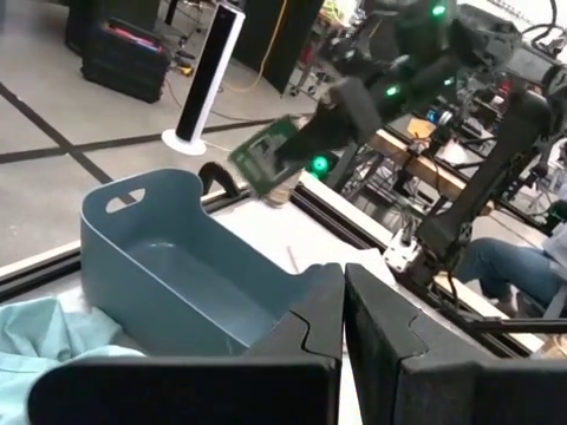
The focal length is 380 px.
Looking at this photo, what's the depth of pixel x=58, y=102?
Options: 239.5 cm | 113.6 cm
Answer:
239.5 cm
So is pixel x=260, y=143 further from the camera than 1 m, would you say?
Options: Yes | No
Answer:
No
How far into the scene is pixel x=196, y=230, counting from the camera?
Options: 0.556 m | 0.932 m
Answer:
0.556 m
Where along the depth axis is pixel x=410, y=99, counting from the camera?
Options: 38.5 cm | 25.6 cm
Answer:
38.5 cm
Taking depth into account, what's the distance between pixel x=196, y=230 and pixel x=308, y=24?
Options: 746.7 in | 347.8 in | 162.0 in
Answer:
162.0 in
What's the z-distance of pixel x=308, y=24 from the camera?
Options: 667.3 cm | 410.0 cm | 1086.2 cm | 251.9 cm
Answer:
410.0 cm
